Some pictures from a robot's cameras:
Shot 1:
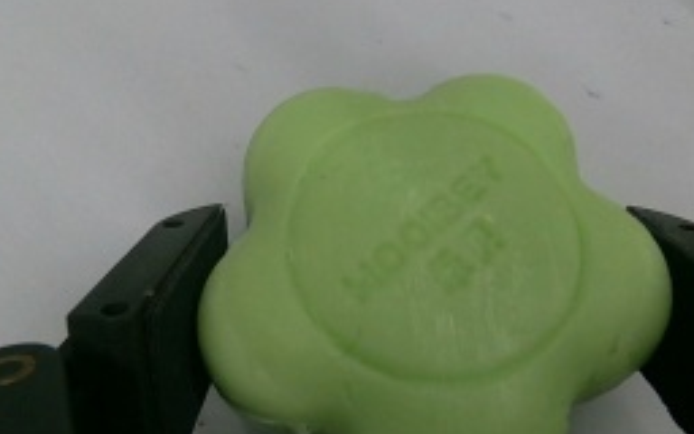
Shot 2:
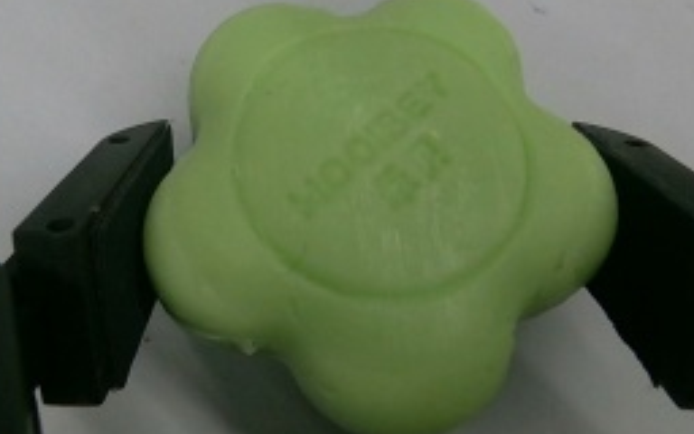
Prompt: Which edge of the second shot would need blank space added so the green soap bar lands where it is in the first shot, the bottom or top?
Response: top

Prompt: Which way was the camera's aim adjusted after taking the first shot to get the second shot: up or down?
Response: down

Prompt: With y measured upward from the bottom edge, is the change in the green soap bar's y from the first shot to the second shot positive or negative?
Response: positive

